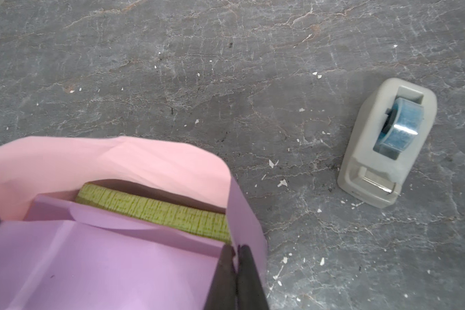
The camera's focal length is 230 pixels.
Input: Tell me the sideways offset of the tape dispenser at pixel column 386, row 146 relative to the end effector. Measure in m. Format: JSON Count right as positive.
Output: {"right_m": 0.15}
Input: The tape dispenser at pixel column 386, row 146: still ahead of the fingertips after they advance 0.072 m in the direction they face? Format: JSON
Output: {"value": true}
